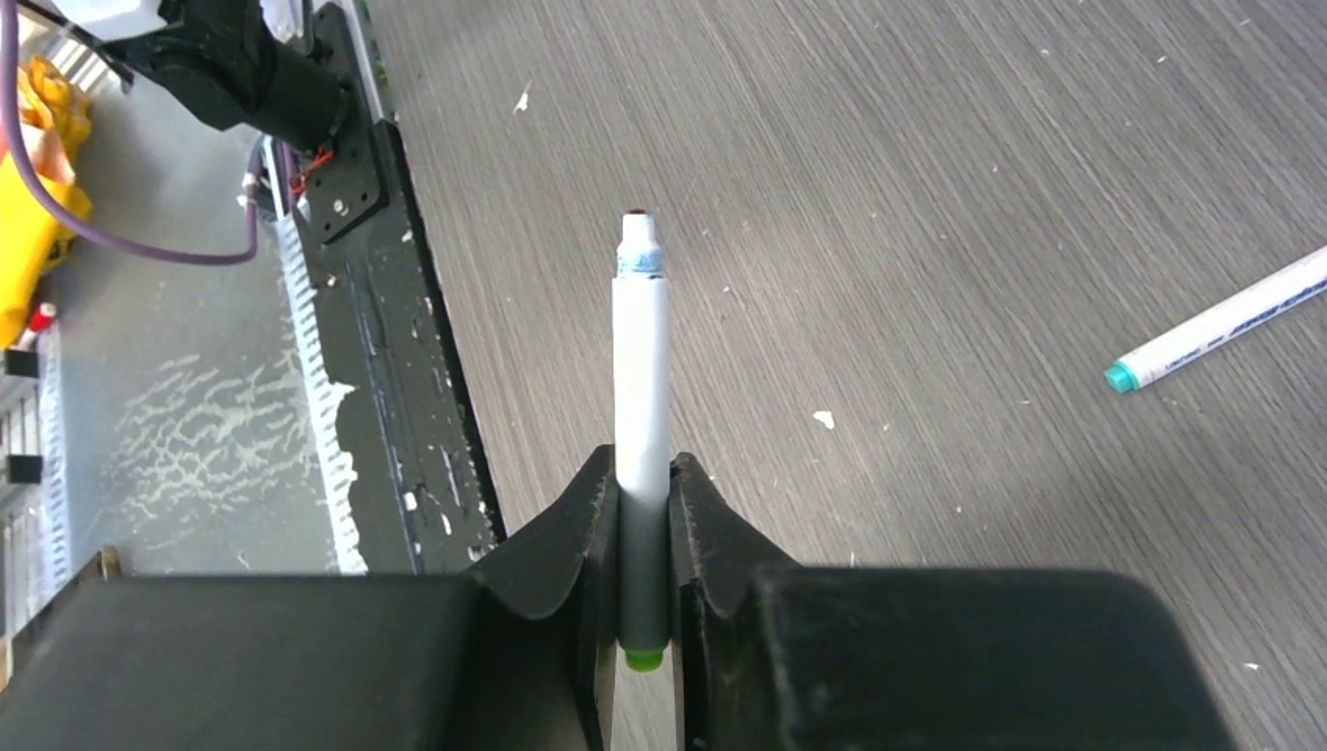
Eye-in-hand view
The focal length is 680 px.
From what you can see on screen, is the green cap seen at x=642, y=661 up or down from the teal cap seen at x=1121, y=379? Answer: down
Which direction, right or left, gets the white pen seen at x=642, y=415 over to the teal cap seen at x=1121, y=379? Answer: right
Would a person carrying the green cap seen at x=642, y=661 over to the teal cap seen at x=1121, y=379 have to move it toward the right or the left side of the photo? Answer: right
